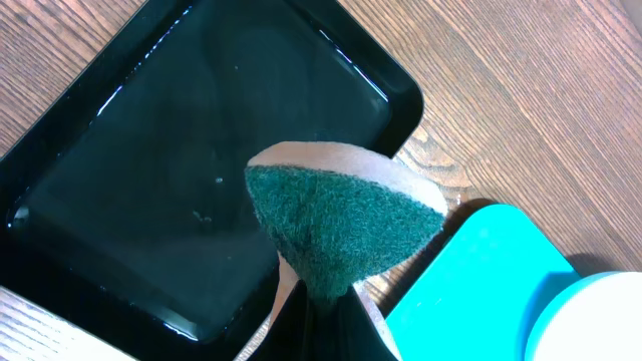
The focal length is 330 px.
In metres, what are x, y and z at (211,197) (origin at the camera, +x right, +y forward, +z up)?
(-0.085, 0.251, -0.012)

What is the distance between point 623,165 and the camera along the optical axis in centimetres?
36.1

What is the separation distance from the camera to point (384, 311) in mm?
303

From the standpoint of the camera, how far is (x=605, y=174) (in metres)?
0.356

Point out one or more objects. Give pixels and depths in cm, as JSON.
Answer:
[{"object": "sponge", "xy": [341, 221], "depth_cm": 7.8}]

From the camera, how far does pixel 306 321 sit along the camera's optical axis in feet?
0.236

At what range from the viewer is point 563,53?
1.070 ft

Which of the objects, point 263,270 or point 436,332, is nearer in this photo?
point 263,270

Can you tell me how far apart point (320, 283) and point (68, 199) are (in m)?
0.229

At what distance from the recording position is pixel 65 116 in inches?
7.96

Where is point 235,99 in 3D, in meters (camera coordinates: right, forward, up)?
(-0.066, 0.249, 0.062)

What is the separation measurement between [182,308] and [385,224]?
0.765ft

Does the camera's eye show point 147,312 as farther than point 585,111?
No

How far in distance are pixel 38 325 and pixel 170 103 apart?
18.5 cm

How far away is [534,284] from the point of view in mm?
342

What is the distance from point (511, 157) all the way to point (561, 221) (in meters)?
0.098

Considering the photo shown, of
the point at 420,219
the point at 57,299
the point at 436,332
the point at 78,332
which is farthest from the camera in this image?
the point at 436,332

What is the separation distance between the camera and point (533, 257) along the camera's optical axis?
0.335 meters
